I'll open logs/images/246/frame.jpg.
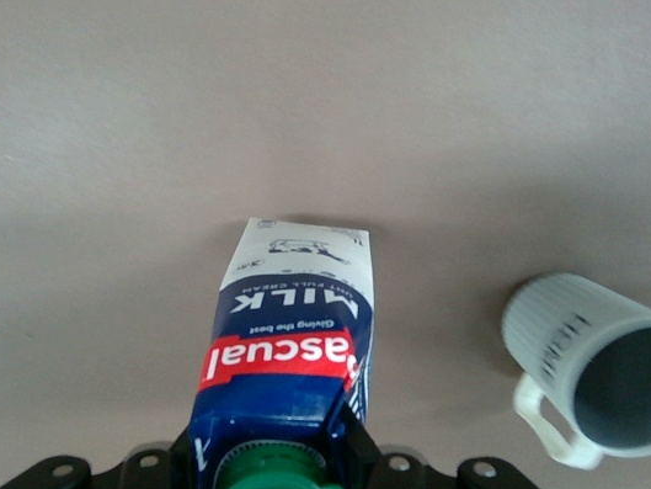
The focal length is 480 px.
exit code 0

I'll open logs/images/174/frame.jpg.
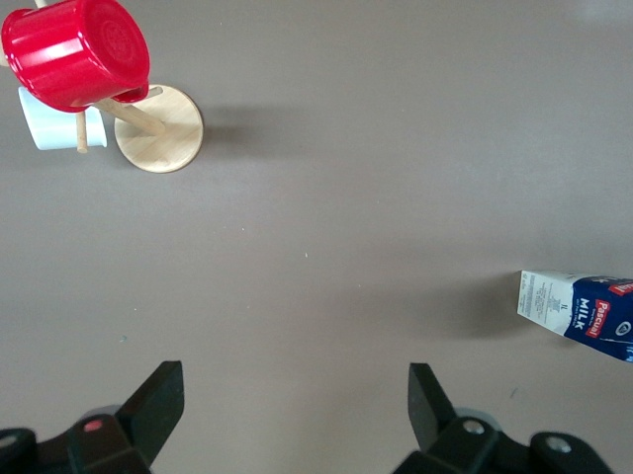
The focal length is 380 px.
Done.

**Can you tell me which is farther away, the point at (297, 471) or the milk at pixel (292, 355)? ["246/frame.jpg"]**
the milk at pixel (292, 355)

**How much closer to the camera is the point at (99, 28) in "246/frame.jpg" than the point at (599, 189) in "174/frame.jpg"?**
11.1 in

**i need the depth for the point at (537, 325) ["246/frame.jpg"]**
11.9 in

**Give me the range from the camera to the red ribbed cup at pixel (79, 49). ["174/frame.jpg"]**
10.3 in

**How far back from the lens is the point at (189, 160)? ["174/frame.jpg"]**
21.9 in

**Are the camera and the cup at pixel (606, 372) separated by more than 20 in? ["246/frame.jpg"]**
no

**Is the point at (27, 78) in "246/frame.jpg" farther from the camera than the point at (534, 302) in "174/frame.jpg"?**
no

